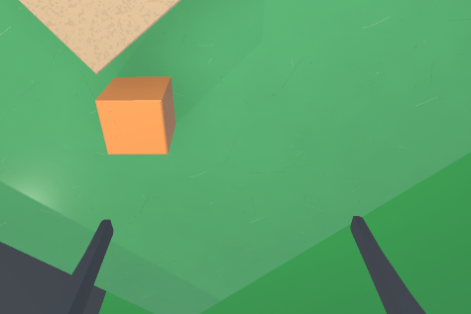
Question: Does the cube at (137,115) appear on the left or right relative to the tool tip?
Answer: Easy: left.

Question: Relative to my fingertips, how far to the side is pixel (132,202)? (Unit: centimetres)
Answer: Probably 8.4 centimetres left.

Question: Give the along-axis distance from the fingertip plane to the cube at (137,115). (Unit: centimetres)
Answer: Approximately 7.4 centimetres.

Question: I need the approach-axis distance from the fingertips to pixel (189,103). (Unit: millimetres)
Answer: Close to 112 millimetres.

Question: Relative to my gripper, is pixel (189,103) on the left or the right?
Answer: Left, no doubt.

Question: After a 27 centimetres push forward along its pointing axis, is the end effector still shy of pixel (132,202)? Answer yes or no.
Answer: No

